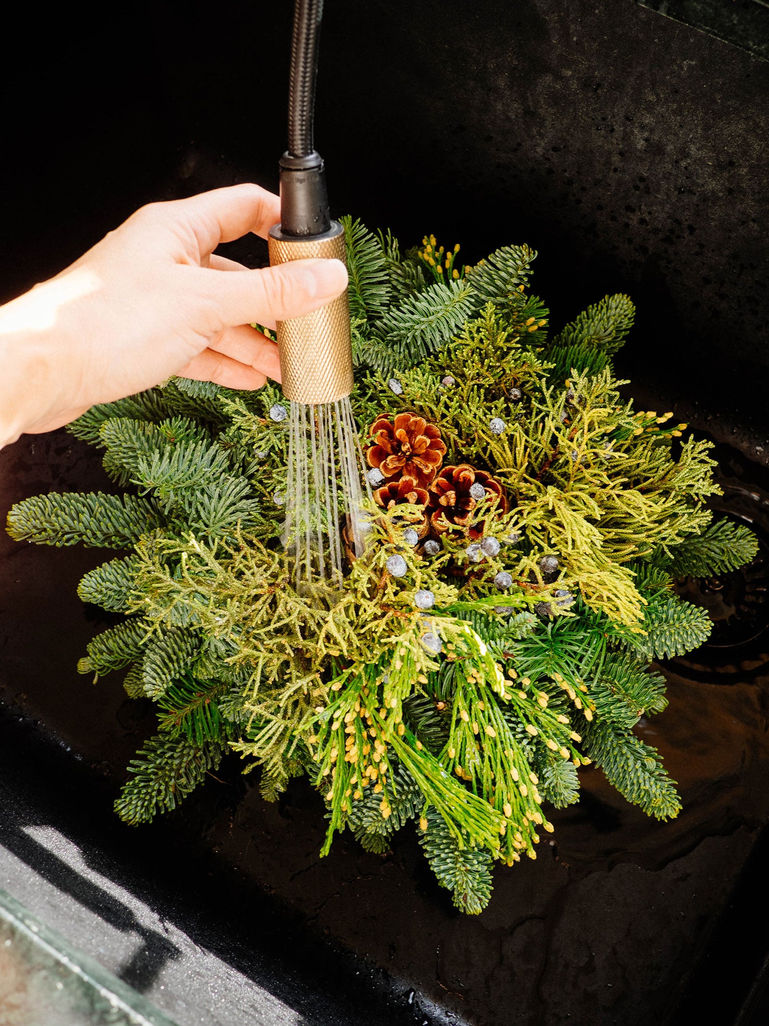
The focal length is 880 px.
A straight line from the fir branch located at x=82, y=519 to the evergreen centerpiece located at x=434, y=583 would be 21.0 cm long.
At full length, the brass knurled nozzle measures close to 7.2 cm.
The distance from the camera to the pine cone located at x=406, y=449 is 50.4 cm.
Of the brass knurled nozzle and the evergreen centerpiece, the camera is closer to the brass knurled nozzle.
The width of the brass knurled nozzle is 3.1 cm.
